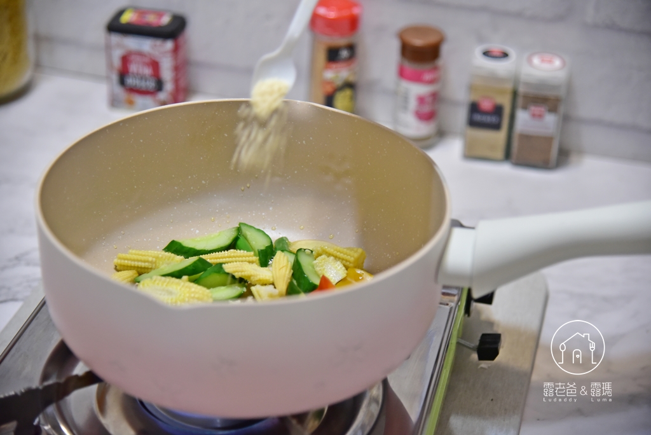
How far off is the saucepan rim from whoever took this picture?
55.4 centimeters
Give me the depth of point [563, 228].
59.4 centimeters
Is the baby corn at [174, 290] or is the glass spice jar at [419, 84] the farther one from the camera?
the glass spice jar
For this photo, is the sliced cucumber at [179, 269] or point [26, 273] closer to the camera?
the sliced cucumber at [179, 269]
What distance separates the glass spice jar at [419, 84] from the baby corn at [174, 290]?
38.4 centimeters
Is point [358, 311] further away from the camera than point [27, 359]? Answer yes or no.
no
